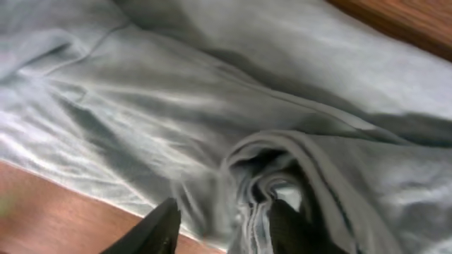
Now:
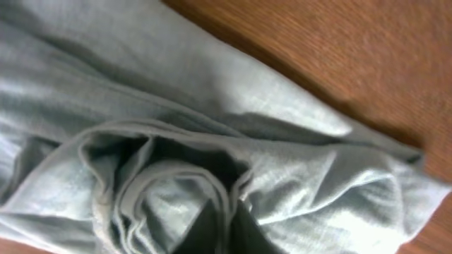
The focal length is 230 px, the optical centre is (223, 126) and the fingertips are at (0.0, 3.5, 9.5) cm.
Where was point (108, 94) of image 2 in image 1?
[272, 101]
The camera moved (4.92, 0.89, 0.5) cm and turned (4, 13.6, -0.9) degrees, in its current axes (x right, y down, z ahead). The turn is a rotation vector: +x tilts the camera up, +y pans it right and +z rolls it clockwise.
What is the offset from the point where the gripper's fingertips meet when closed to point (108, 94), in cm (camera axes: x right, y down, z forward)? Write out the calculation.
Match in image 1: (272, 101)
Lens distortion: small
Corrected for the turn = (272, 101) rotated by (-4, -13.6, 0.9) degrees = (217, 118)
Disparity in x = 217 - 108 = 109 px
Pixels from centre = 217 - 223 = -6 px
Depth = (focal length * move right - pixels from centre * move ahead) / disparity = (230 * 4.92 - (-6) * 0.5) / 109 = (1131.6 - (-3)) / 109 = 1134.6 / 109 = 10.4 cm
Right of the camera = (x - centre x) * depth / focal length = (108 - 223) * 10.4 / 230 = -5.2 cm
Down from the camera = (y - centre y) * depth / focal length = (94 - 126) * 10.4 / 230 = -1.4 cm
Offset = (right, down, depth) - fingertips = (-5.2, -1.4, 10.4) - (0.0, 3.5, 9.5) = (-5.2, -4.9, 0.9) cm
Would closing now pinch that exact spot? no
